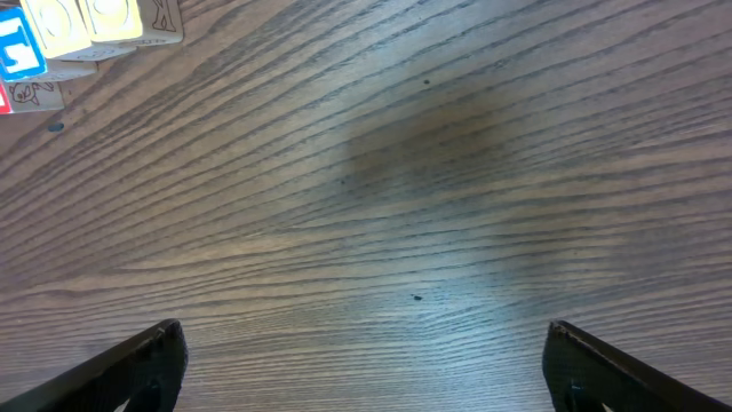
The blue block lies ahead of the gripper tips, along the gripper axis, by 126 millimeters.
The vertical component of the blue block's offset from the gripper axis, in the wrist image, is 61 millimeters up.
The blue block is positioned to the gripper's left.
